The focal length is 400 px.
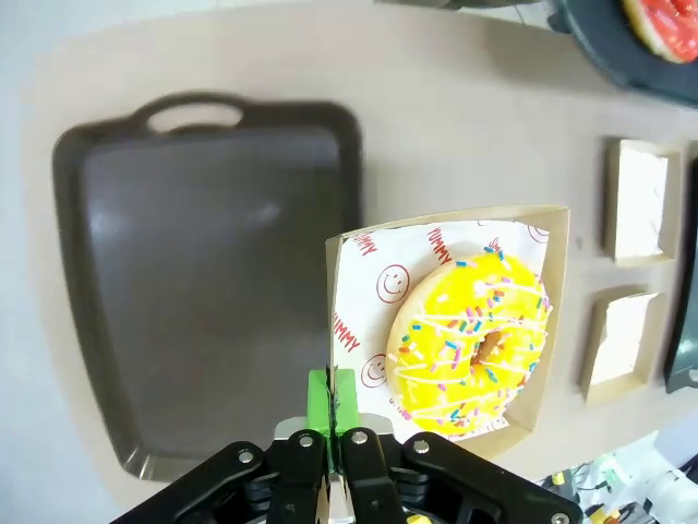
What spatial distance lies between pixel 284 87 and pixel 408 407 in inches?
11.23

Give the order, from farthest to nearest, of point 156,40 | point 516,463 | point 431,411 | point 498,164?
point 516,463
point 498,164
point 156,40
point 431,411

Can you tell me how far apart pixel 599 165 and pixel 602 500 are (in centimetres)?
85.0

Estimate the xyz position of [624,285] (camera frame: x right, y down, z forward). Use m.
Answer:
(0.370, 0.020, 0.427)

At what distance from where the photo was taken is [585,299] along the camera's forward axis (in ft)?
1.382

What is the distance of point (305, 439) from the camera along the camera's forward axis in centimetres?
10.1

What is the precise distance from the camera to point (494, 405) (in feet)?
0.626

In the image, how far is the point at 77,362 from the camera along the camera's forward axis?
0.358 meters

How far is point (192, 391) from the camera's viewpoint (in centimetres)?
37.9

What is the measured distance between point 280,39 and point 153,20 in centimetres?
12.9

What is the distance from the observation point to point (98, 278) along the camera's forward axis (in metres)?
0.339

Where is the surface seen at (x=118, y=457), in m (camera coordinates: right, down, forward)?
(-0.262, 0.220, 0.375)

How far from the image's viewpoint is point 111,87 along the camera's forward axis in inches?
11.86

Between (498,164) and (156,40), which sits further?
(498,164)

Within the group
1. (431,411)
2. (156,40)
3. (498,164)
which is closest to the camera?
(431,411)

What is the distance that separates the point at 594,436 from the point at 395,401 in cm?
51.7

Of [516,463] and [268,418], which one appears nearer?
[268,418]

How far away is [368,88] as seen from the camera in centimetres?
33.7

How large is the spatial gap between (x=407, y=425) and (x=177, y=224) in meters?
0.268

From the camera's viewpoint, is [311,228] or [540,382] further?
[311,228]

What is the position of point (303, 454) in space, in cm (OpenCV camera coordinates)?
(-1.0, 4.7, 9.4)

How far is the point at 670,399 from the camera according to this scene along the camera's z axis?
0.506m

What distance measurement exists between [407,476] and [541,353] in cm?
15.4
